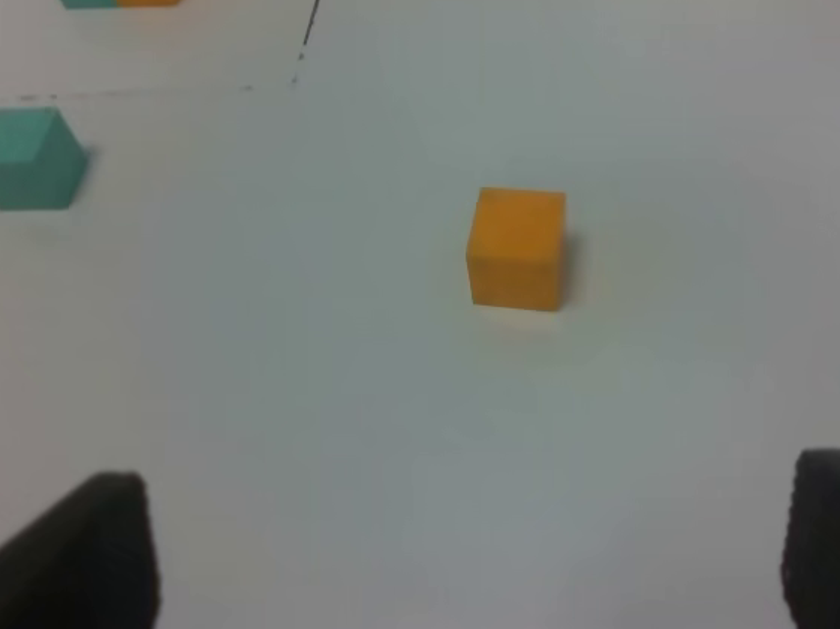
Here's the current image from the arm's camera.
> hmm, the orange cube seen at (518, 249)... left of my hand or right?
right
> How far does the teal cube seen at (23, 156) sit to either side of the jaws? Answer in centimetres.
left 20.1
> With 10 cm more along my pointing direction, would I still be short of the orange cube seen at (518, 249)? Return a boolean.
True
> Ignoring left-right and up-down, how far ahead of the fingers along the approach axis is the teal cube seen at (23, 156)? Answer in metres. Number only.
0.366
